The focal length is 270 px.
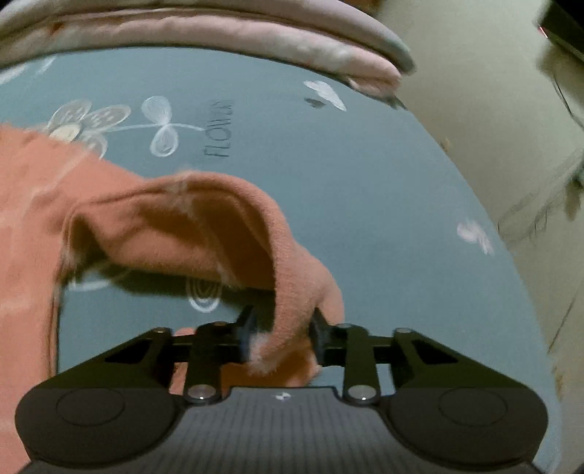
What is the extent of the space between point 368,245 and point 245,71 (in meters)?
0.39

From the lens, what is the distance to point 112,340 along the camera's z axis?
0.14 meters

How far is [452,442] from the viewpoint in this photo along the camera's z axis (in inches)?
1.41

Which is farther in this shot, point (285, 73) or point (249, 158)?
point (285, 73)

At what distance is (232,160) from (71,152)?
6.97 inches

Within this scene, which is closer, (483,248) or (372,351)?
(372,351)

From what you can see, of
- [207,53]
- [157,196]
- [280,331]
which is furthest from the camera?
[207,53]

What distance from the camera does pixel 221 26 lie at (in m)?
0.42

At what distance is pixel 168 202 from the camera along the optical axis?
0.475ft

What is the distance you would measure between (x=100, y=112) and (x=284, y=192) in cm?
26.5

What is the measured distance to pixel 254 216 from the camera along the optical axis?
127 mm

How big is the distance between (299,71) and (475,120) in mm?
920

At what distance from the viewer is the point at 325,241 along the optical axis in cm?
24.5

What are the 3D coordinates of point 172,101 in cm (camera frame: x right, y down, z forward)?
(-15.3, -19.9, 29.7)

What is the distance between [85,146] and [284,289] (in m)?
0.27

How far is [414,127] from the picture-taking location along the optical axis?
0.58 m

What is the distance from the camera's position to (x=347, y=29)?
0.48 m

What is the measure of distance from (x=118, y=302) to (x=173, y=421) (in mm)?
143

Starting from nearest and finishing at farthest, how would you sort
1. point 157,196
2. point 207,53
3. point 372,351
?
point 372,351
point 157,196
point 207,53

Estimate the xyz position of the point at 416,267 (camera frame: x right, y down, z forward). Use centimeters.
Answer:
(14.0, 1.8, 27.2)

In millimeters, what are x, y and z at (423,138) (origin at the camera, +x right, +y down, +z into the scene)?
(327, -273, 553)

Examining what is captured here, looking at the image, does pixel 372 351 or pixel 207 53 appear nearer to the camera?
pixel 372 351

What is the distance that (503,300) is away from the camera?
0.31 meters
